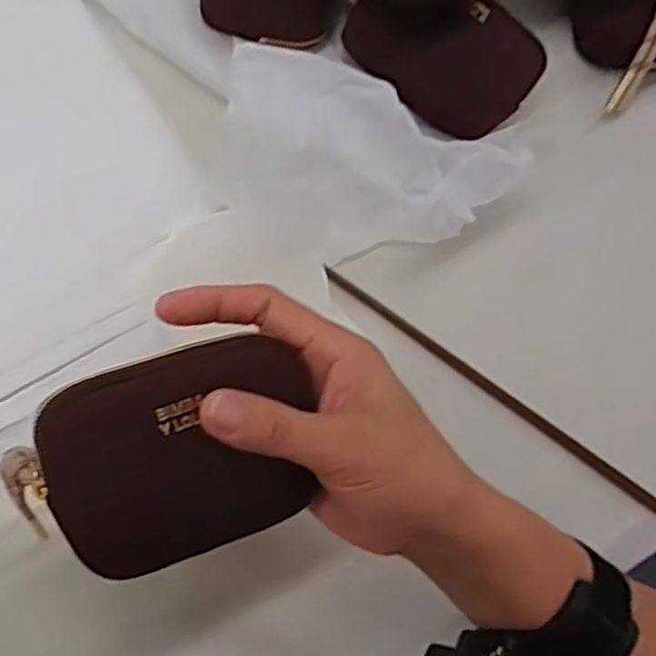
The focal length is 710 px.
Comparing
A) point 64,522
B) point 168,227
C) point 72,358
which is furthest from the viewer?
point 168,227

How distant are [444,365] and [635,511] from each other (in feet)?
0.43

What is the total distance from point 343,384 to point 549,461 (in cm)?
18.5

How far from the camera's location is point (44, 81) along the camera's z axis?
0.45m

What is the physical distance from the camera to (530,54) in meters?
0.49

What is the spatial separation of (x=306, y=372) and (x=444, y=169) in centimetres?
19.2

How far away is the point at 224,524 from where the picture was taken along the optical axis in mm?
292

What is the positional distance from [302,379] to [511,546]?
4.30 inches

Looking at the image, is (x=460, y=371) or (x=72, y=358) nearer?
(x=72, y=358)

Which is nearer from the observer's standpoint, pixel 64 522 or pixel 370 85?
pixel 64 522

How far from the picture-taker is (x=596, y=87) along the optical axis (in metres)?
0.51

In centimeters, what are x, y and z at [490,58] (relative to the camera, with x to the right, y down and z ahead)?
(9.2, -15.7, 47.7)

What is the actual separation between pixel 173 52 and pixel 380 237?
17.3 centimetres

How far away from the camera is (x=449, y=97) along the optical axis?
1.540 ft

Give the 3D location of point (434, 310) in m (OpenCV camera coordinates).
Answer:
(0.060, -0.008, 0.448)

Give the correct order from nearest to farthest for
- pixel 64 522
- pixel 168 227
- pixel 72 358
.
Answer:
pixel 64 522, pixel 72 358, pixel 168 227

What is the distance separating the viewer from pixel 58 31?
1.499ft

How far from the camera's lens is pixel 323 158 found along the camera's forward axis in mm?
442

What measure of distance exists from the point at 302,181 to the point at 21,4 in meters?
0.22

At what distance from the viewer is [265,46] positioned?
1.521 ft

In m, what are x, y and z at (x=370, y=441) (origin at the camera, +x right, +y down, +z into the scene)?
(0.016, 0.045, 0.286)

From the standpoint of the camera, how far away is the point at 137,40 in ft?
1.51
